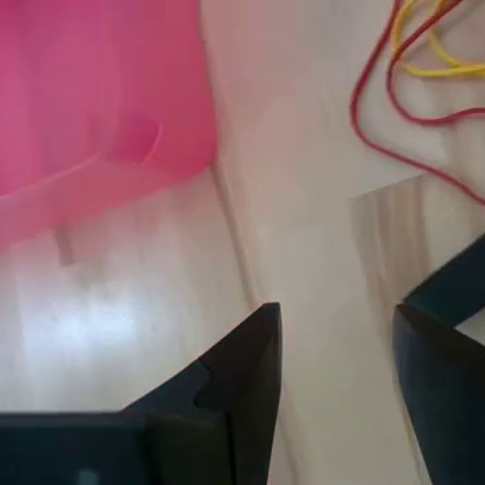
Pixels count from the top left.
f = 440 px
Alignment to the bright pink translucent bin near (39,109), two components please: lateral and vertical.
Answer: left 16.7cm, up 4.4cm
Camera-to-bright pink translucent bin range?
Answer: about 26.1cm
